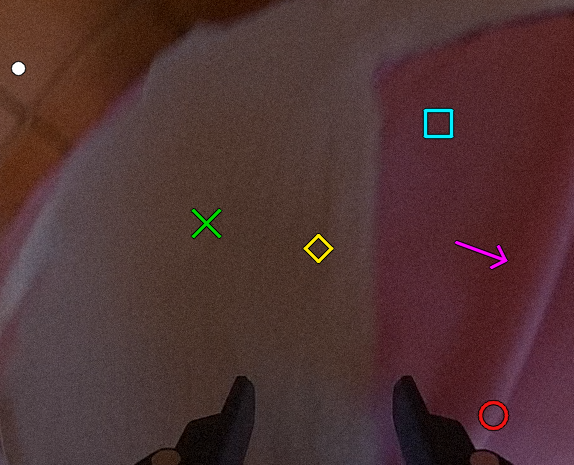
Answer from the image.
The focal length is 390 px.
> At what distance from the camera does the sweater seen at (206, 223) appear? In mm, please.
236 millimeters
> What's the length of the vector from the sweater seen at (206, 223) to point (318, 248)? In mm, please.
87 millimeters
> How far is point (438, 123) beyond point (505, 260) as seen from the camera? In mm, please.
49 millimeters
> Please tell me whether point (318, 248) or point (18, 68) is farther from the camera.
point (18, 68)
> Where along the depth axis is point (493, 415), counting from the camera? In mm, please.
103 millimeters
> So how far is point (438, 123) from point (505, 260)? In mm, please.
80 millimeters
